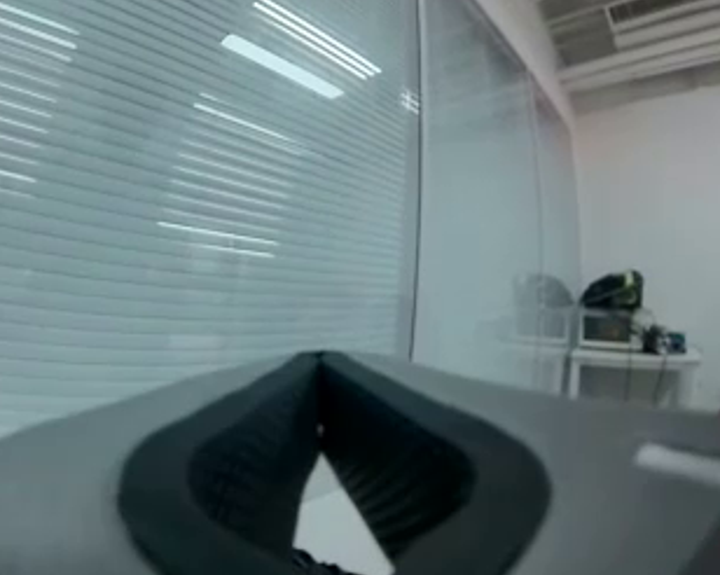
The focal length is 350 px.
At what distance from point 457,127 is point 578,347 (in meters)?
2.433

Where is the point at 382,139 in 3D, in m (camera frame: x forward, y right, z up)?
(0.883, 0.068, 0.388)

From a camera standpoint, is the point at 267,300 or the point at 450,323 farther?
the point at 450,323

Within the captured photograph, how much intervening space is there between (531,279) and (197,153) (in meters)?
1.889

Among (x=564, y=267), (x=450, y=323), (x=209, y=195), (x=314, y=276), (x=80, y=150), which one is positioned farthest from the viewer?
(x=564, y=267)

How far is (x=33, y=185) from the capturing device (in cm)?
33.1

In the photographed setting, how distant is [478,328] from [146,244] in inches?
50.25

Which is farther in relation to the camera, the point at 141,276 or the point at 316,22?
the point at 316,22

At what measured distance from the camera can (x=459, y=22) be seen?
1.288 m

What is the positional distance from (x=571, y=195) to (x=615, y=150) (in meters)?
0.750

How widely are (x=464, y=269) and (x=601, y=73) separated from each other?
3098mm

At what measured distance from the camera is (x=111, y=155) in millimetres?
401

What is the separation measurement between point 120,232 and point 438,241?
3.103 feet

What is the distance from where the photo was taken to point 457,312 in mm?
1295

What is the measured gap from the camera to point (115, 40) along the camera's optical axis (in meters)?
0.363

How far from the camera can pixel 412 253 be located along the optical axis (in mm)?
1026

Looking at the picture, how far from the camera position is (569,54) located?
3017 millimetres

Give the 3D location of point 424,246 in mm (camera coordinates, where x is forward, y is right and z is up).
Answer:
(1093, 198, 121)

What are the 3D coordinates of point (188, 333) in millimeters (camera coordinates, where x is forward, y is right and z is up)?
(538, -270, -84)

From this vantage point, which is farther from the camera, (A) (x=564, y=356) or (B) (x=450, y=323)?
(A) (x=564, y=356)

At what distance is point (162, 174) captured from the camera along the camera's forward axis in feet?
1.531

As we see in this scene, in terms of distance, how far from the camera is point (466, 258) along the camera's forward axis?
4.350ft

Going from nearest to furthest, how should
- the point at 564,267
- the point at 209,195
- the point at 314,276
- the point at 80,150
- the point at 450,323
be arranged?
1. the point at 80,150
2. the point at 209,195
3. the point at 314,276
4. the point at 450,323
5. the point at 564,267
